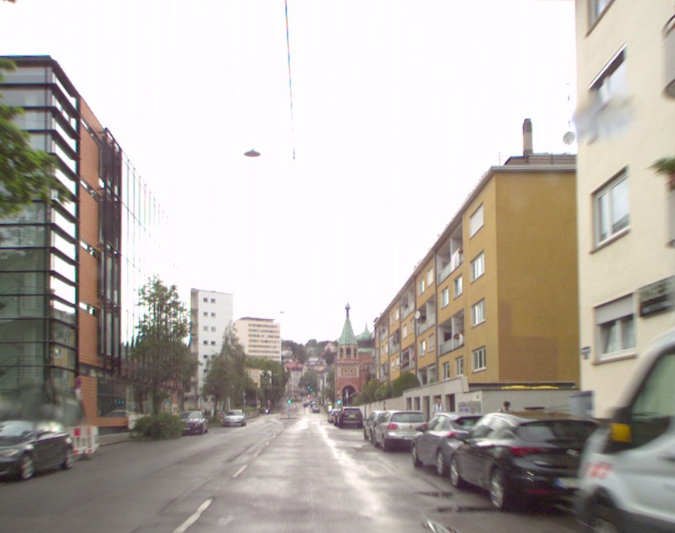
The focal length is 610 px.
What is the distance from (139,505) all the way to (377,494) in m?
3.96

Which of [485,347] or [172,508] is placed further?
[485,347]

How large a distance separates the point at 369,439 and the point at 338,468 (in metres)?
12.1

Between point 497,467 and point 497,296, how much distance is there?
26475 millimetres

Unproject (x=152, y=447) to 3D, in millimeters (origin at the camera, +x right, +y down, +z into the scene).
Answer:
(-6833, 6450, 21293)

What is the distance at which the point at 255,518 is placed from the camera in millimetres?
7678

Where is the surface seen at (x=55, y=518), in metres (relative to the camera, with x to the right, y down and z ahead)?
(-3.81, 3.29, 7.52)

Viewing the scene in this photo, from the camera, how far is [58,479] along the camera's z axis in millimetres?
11664

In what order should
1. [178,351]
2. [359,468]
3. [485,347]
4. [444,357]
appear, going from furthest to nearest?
1. [444,357]
2. [485,347]
3. [178,351]
4. [359,468]

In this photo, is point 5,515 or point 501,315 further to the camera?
point 501,315

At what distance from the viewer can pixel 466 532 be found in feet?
22.6

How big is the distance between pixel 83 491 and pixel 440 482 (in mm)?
6710

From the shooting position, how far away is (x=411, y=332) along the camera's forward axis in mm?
62012

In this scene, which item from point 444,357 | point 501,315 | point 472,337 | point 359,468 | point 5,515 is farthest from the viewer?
point 444,357

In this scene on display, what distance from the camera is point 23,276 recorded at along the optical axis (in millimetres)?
28104

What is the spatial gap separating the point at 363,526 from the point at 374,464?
784cm

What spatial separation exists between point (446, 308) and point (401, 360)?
21390mm

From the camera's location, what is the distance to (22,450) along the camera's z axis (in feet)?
40.2

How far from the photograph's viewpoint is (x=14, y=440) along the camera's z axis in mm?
12044

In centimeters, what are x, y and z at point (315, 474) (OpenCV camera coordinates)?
(-48, 437, 1256)

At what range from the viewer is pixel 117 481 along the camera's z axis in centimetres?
1142

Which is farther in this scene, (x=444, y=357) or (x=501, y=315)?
(x=444, y=357)

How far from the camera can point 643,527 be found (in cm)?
448
